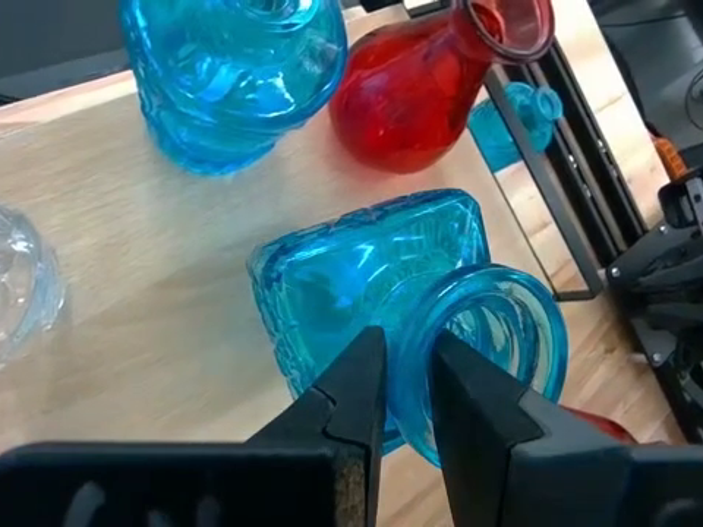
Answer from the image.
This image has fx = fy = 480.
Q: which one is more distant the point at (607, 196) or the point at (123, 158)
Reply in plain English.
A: The point at (607, 196) is more distant.
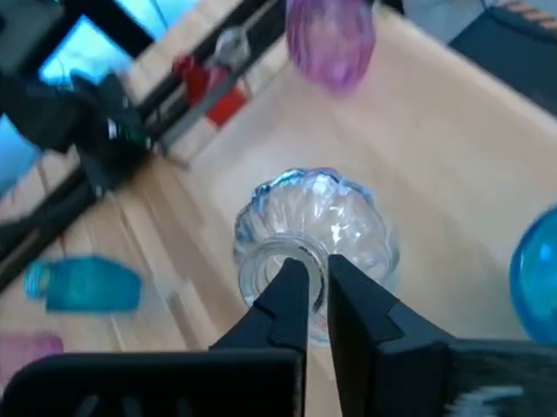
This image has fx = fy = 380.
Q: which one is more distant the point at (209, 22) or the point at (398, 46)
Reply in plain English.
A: The point at (209, 22) is more distant.
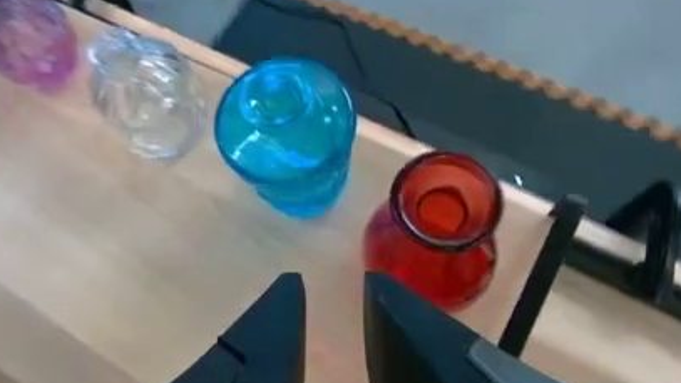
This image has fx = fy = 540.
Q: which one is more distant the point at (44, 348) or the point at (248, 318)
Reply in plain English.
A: The point at (44, 348) is more distant.
